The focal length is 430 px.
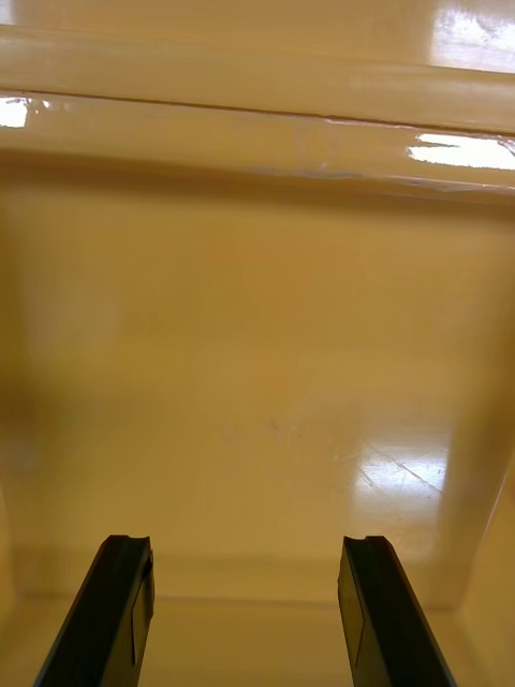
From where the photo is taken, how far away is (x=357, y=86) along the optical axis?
0.474ft

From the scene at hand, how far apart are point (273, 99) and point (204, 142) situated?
28mm

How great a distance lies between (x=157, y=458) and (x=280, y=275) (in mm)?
125

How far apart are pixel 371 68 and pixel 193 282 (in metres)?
0.113

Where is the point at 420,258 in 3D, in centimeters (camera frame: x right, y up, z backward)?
(8.3, 4.1, -20.4)

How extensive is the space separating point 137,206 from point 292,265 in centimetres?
7.6

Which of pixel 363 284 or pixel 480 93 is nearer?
pixel 480 93

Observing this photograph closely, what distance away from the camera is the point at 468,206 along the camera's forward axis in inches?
7.70

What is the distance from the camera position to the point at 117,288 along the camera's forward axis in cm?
20.5

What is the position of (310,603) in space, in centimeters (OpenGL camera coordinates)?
(4.2, -17.8, -28.6)

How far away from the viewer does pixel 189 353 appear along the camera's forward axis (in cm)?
21.9

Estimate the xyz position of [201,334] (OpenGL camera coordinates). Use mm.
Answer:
(-24, 4, -215)

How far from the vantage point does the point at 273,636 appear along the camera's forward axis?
272 mm

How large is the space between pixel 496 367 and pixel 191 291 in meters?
0.167

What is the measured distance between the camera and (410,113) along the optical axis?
14.9 cm

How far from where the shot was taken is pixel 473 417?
0.779 feet

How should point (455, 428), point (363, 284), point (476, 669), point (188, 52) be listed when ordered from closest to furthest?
1. point (188, 52)
2. point (363, 284)
3. point (455, 428)
4. point (476, 669)

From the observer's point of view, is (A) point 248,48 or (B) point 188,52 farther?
(A) point 248,48

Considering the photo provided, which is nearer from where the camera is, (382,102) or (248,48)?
(382,102)

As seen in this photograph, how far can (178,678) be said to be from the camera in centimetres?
25.1

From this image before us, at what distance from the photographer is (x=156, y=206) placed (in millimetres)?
192

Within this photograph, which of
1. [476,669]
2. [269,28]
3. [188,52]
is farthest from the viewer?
[476,669]

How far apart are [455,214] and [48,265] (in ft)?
0.634
